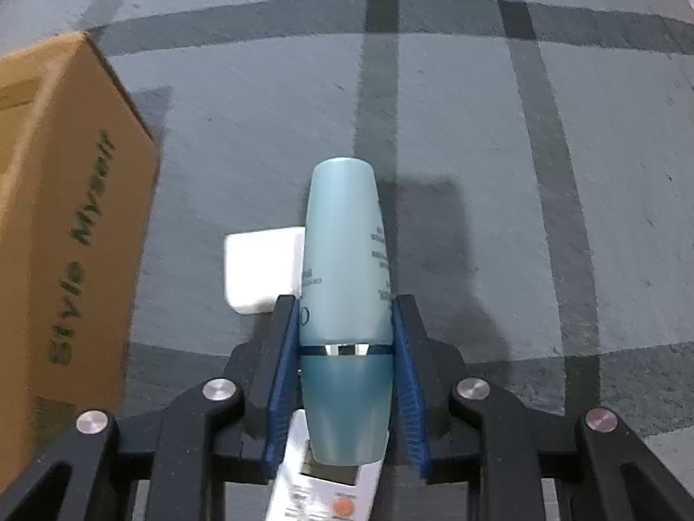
Which is nearer to the camera, would you say: the white charger at column 257, row 272 or the white remote control at column 319, row 516?
Answer: The nearer one is the white remote control.
Is the light blue bottle at column 344, row 258 small enough across to fit a 5 cm opening? (yes/no)
Answer: Yes
depth of the light blue bottle at column 344, row 258
Answer: The light blue bottle at column 344, row 258 sits about 11.3 cm away.
Estimate, in the real 3D scene, the distance from the light blue bottle at column 344, row 258 to the white remote control at column 319, row 516.
Answer: Somewhere around 14.5 cm.
